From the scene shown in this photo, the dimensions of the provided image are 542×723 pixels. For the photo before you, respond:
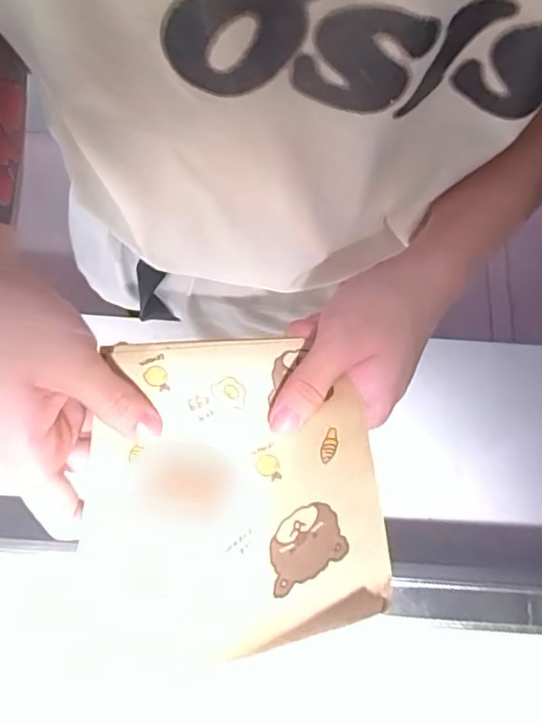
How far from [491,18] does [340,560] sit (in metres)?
0.227

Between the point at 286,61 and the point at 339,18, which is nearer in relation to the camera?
the point at 339,18

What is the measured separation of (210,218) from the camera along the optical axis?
31.9 cm

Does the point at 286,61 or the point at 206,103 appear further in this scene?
the point at 206,103

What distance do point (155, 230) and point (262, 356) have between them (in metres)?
0.106

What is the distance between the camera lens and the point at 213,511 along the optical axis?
284 mm

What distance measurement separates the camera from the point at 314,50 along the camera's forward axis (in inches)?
8.16

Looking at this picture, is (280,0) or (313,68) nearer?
(280,0)

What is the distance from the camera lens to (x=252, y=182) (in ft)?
0.960

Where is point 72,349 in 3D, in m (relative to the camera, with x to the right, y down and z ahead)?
(-0.090, -0.008, 0.258)

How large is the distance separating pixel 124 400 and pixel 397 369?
134 millimetres

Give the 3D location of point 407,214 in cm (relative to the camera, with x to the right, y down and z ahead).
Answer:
(8.2, -8.9, 31.8)

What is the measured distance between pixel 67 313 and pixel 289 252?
0.138 metres

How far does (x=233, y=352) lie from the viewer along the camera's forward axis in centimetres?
29.9

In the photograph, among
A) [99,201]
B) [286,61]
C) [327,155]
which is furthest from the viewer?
[99,201]

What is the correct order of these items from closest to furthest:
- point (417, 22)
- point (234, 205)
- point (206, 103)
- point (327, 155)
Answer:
1. point (417, 22)
2. point (206, 103)
3. point (327, 155)
4. point (234, 205)

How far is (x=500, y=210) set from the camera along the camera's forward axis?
279 millimetres

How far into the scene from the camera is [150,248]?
1.131 ft

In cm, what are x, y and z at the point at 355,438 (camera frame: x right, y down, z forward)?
(4.0, 3.4, 27.1)

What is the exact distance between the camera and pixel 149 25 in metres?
0.204

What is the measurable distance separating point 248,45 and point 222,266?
6.43 inches

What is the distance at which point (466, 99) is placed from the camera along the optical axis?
238 millimetres

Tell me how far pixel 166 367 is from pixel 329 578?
12.5 centimetres
